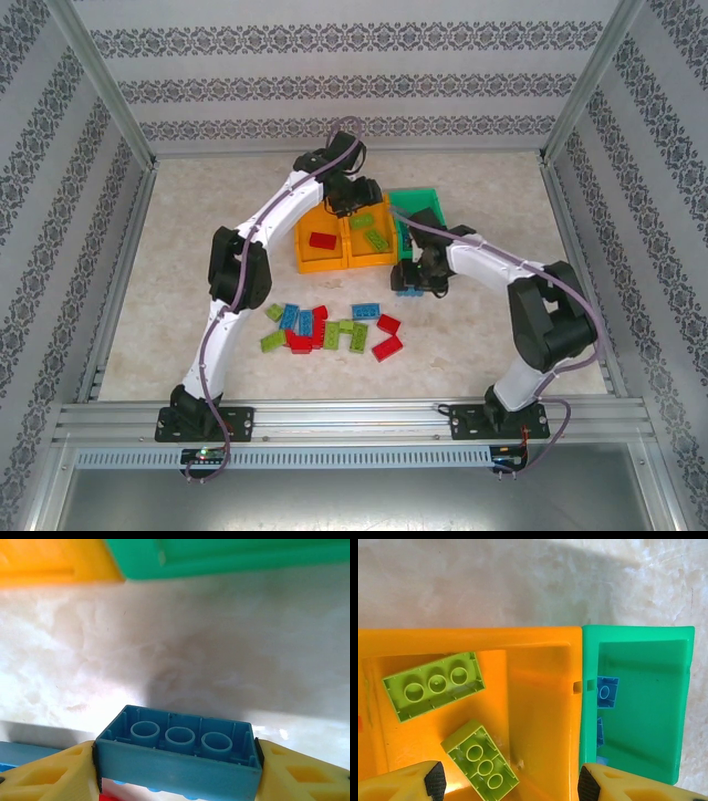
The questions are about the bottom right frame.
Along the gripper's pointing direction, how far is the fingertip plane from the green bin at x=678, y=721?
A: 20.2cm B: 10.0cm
B
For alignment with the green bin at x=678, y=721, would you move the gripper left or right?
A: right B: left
A
